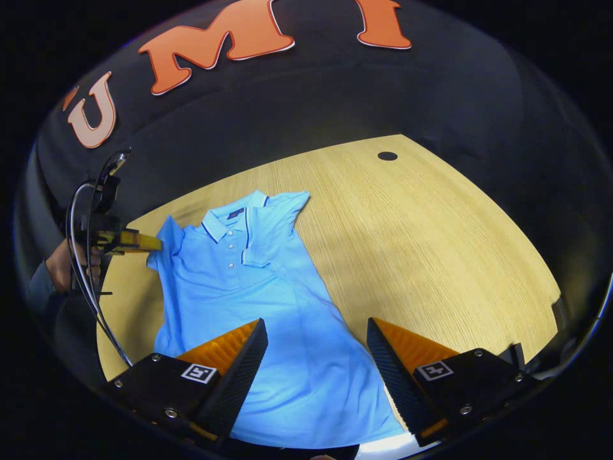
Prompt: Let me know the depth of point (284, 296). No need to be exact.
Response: The depth is 27 centimetres.

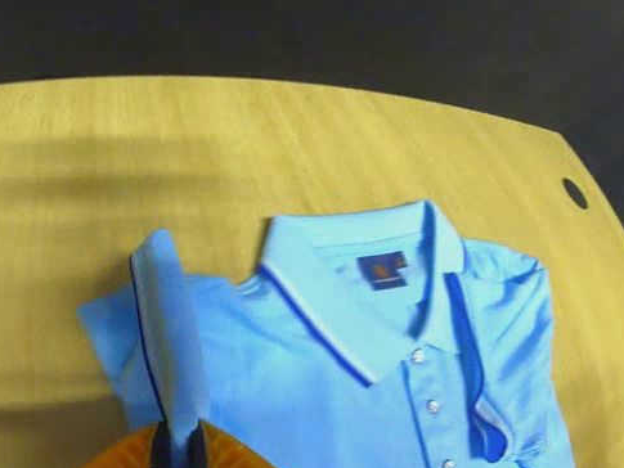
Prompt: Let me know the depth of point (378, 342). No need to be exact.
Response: The depth is 24 centimetres.

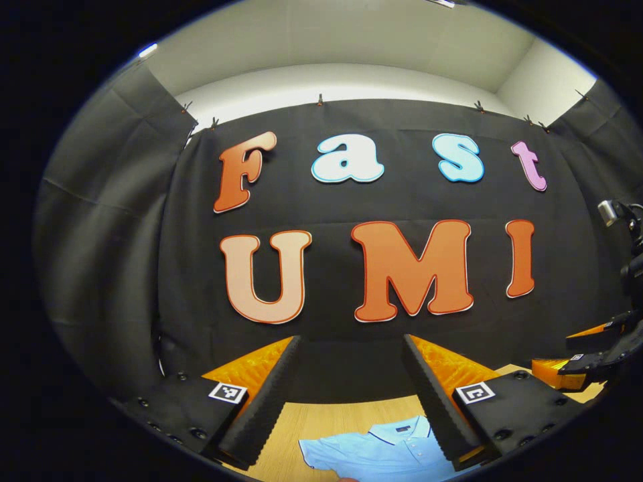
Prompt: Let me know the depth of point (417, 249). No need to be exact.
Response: The depth is 56 centimetres.

